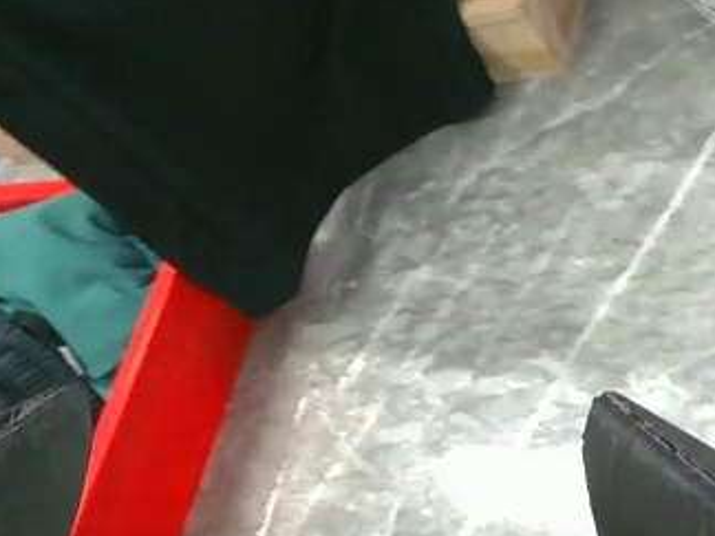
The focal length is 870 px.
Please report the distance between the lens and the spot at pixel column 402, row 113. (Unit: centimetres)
46.1

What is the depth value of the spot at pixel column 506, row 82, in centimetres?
46.0

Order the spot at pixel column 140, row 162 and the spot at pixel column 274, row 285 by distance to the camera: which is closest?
spot at pixel column 140, row 162

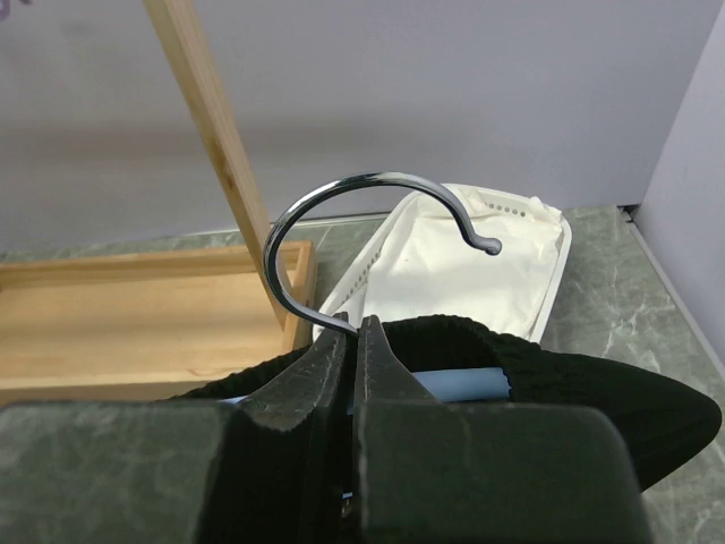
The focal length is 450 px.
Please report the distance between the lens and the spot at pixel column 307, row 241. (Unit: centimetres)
67.5

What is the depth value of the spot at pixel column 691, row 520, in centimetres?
41.3

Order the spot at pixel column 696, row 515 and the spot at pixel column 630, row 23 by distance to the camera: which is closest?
spot at pixel column 696, row 515

